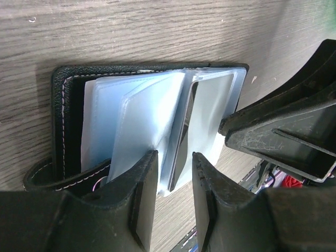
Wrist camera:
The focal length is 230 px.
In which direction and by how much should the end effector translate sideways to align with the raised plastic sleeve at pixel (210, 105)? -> 2.6 centimetres to the right
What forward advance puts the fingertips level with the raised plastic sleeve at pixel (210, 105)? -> about 3.6 centimetres
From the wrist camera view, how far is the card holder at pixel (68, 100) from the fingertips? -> about 7.8 centimetres
